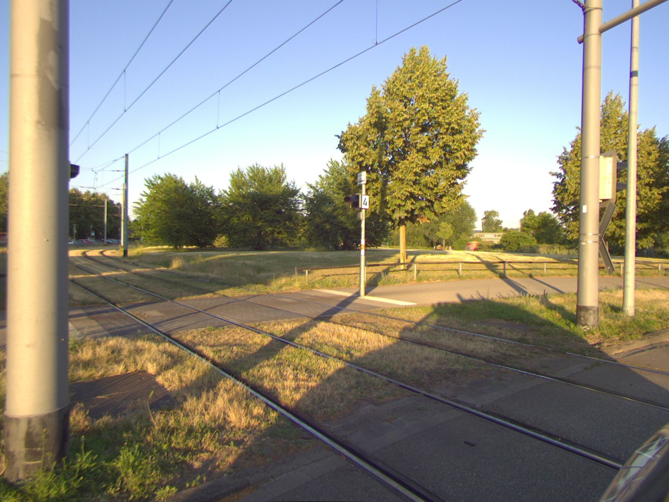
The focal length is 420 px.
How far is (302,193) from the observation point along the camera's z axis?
4310 cm

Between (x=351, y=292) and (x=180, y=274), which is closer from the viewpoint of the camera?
(x=351, y=292)

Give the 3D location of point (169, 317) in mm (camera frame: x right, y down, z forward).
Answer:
(-3395, 1322, 8397)

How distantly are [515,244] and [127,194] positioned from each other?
2596 inches

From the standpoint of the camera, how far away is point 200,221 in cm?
4562

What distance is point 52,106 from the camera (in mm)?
2380

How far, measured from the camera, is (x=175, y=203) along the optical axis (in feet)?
146

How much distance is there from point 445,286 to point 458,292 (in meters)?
1.58

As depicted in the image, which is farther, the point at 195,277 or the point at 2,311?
the point at 195,277

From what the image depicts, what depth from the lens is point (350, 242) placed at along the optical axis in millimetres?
44554

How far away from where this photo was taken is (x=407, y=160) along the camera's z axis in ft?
54.7

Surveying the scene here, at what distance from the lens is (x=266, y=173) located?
4677 cm

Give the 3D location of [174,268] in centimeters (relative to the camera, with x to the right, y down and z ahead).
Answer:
(-925, 98, 2355)

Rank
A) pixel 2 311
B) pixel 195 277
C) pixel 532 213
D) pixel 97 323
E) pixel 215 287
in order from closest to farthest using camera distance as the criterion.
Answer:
pixel 97 323 < pixel 2 311 < pixel 215 287 < pixel 195 277 < pixel 532 213

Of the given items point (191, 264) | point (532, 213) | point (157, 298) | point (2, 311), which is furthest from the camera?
point (532, 213)

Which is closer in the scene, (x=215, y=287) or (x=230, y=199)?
(x=215, y=287)

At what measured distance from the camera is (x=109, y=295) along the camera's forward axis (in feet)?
37.6

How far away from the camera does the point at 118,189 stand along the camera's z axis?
117ft

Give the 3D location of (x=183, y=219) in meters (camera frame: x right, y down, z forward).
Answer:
(-16.65, -3.30, 45.04)

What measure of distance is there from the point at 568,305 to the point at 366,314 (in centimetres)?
482

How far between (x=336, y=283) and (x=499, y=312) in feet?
21.4

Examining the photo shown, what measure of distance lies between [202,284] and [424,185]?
32.0 feet

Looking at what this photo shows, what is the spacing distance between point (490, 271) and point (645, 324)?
467 inches
